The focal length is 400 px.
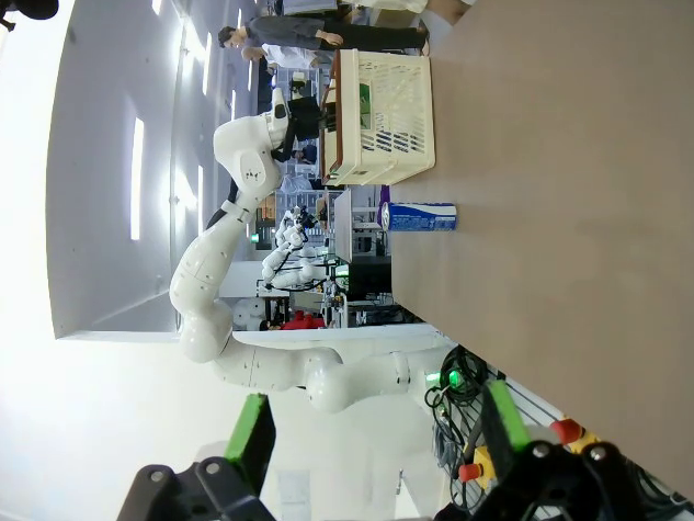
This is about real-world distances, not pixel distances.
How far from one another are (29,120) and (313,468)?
237.9 cm

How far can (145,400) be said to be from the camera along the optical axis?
55.24 inches

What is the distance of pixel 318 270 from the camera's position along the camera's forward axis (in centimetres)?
296.9

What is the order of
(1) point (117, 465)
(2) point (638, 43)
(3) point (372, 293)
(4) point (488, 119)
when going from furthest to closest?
1. (3) point (372, 293)
2. (1) point (117, 465)
3. (4) point (488, 119)
4. (2) point (638, 43)

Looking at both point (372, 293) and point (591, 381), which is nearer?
point (591, 381)

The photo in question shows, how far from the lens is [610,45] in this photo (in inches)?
12.04

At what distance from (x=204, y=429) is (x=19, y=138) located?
1.942 meters

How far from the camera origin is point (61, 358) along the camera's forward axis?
4.662 feet

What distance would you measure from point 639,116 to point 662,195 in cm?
8.0

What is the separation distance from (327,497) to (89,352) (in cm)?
115.2

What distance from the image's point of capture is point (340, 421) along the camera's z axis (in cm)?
139.4

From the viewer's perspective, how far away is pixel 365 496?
135.1 centimetres

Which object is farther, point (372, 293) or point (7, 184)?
point (372, 293)

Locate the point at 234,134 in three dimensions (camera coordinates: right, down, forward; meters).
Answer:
(-0.234, -0.265, 0.785)

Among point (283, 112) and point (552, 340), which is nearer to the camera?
point (552, 340)

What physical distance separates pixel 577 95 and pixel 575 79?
2.1 cm

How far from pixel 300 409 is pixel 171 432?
0.546 metres

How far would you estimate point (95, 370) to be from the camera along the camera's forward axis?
141.4cm

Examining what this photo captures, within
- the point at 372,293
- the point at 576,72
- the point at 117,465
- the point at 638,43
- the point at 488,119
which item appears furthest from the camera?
the point at 372,293

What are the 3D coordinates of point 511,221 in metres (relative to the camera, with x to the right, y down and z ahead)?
(0.256, -0.062, 0.585)

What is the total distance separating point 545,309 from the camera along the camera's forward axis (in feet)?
1.613

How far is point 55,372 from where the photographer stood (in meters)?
1.410

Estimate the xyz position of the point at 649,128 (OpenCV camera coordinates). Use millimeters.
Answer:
(280, -124, 280)
